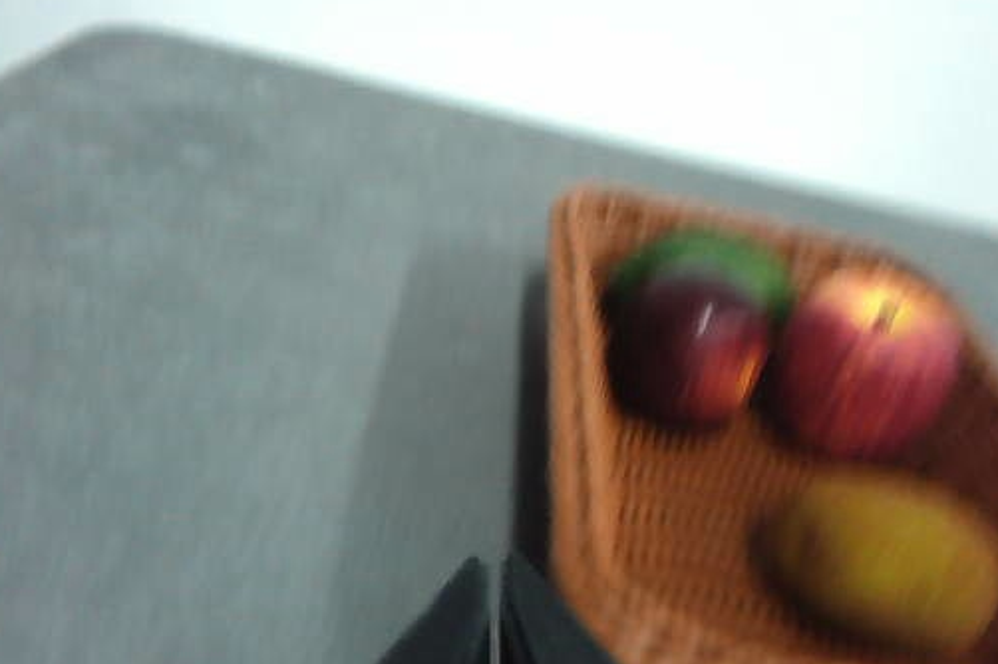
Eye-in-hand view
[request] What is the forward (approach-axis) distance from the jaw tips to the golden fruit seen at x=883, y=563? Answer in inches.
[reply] Around 5.0 in
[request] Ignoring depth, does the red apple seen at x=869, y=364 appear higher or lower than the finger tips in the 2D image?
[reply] Higher
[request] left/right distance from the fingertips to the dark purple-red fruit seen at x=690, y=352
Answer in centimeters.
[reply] 7.6 cm to the right
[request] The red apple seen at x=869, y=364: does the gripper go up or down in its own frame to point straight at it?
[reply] Down
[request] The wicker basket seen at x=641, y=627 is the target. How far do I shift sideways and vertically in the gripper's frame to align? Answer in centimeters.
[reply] 3.4 cm to the right / 6.4 cm down
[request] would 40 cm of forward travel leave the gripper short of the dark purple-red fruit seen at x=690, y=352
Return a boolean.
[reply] False
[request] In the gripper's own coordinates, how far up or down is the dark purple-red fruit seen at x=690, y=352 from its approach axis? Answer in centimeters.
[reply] 4.8 cm down
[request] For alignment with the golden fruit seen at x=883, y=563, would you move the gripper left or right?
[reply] Right
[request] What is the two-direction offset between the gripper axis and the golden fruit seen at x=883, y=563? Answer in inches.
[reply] 4.5 in to the right / 3.1 in down
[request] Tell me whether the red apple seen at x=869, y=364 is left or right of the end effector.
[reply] Right
